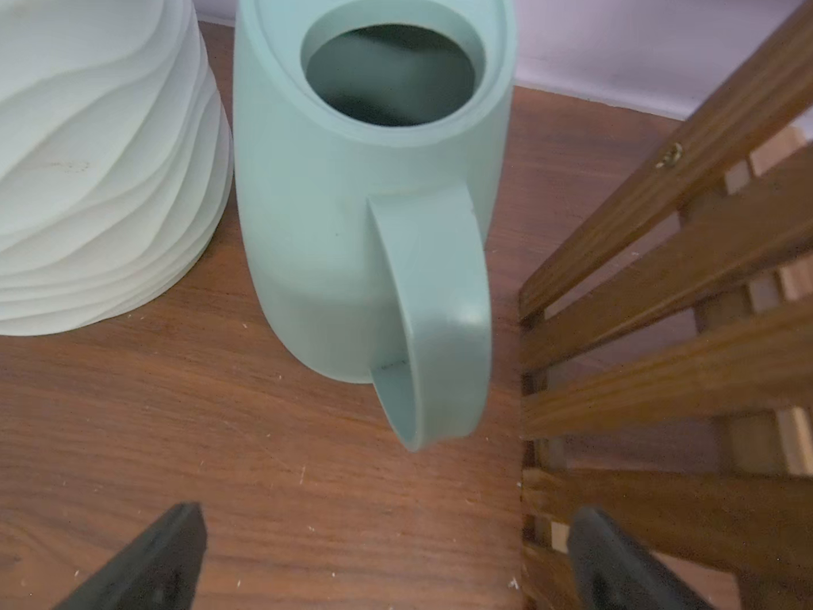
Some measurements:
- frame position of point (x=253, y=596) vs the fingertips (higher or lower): lower
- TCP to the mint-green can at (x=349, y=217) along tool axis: 5.7 centimeters
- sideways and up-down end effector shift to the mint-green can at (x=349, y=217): left by 1.0 centimeters / up by 5.2 centimeters
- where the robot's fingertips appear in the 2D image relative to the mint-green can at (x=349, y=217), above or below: below
